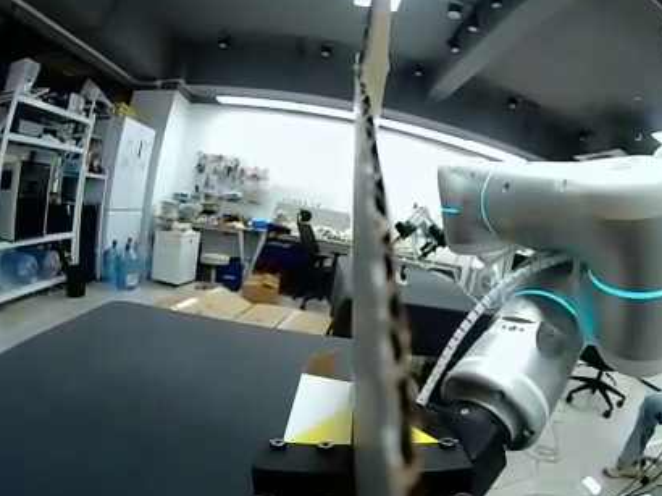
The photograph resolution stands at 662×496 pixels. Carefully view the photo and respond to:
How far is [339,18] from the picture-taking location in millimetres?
3255

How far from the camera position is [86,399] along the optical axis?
31.2 centimetres

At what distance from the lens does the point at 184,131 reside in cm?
471.0

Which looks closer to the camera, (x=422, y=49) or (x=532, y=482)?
(x=532, y=482)

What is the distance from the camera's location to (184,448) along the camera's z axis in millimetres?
287

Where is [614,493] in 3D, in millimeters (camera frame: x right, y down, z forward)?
(1413, 1201, 909)

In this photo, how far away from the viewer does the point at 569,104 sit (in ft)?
11.765

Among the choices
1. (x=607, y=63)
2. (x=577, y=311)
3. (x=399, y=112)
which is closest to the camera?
(x=577, y=311)

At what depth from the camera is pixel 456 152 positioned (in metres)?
5.017

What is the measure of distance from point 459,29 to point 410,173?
7.939ft

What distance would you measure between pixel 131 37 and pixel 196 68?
1.314 m

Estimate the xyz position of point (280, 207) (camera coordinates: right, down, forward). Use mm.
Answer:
(-722, -578, 4784)

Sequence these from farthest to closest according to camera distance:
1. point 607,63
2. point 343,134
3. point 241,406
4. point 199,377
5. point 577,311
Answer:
point 343,134 > point 607,63 > point 199,377 > point 241,406 > point 577,311

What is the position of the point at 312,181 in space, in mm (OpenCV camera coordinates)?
(-275, -960, 4868)

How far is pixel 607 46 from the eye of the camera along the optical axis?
6.670ft

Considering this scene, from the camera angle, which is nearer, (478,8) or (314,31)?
(478,8)

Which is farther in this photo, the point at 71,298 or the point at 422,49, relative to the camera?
the point at 422,49

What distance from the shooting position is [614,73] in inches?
93.84

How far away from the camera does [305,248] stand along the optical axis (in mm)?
4018

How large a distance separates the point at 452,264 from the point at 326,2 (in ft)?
11.859

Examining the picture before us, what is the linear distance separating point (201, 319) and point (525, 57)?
13.468 ft

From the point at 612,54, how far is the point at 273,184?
15.132 feet

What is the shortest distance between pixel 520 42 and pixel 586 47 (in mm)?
738
